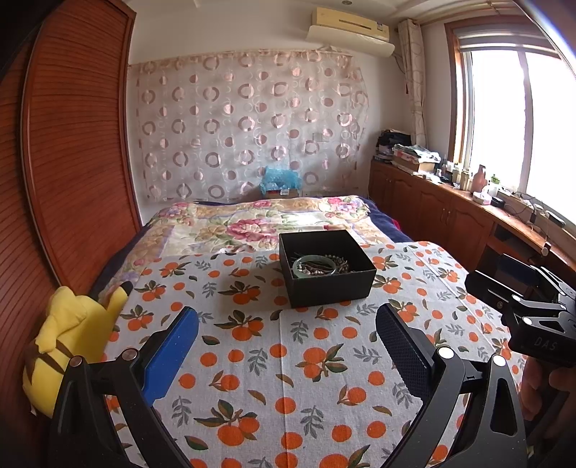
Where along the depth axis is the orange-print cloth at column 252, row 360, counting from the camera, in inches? 9.4 in
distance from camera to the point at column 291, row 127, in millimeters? 1897 mm
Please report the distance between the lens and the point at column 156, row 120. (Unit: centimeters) 157.5 cm
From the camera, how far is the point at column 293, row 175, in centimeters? 203.1 cm
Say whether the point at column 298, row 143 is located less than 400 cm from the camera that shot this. yes
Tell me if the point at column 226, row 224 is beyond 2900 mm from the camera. no
